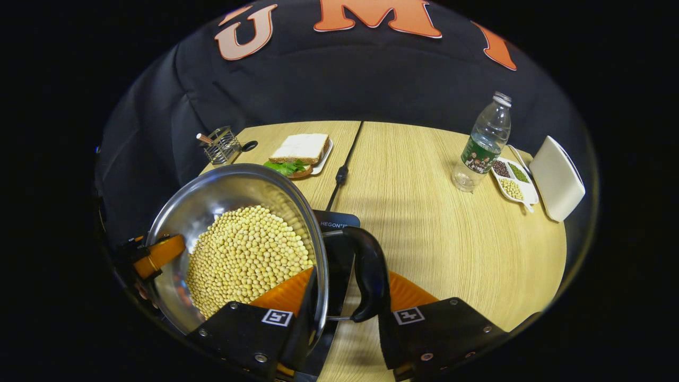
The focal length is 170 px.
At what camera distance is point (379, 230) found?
242 millimetres

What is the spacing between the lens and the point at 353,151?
0.371 metres

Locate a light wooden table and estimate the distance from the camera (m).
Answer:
(435, 233), 0.224 m

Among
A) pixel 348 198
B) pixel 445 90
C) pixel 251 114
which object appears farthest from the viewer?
pixel 251 114

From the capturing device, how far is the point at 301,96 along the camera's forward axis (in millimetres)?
443

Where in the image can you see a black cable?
(341,172)

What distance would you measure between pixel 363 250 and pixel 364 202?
17.0 centimetres

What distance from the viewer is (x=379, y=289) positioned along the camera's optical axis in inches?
3.57

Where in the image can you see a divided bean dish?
(514,176)

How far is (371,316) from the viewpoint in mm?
82

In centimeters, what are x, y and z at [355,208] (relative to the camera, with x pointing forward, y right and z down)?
(27.2, 2.3, 2.5)

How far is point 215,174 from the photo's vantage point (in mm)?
158

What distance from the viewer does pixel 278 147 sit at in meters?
0.410

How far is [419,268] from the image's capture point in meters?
0.193

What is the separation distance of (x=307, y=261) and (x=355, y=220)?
0.074 meters

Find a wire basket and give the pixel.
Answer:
(220, 144)

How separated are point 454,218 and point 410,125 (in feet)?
1.176

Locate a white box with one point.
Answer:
[557, 178]

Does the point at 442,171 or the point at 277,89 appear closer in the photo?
the point at 442,171

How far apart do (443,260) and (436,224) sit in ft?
0.220

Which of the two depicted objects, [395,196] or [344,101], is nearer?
[395,196]

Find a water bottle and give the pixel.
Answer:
[481,148]

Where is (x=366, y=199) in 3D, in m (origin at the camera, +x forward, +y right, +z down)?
(0.282, 0.043, 0.009)
